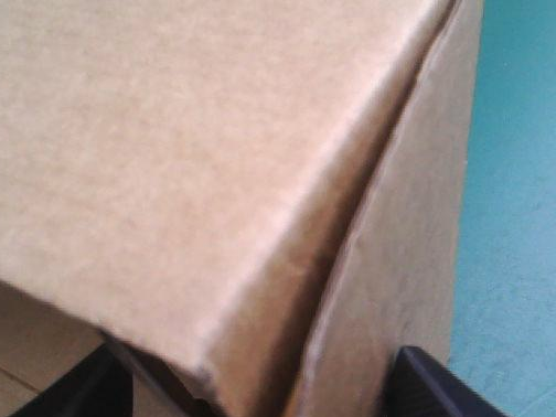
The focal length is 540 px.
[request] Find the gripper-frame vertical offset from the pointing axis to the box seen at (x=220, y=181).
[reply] 5.5 centimetres up
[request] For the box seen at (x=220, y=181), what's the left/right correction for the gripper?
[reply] 0.6 centimetres to the left
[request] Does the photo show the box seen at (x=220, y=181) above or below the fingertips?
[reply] above
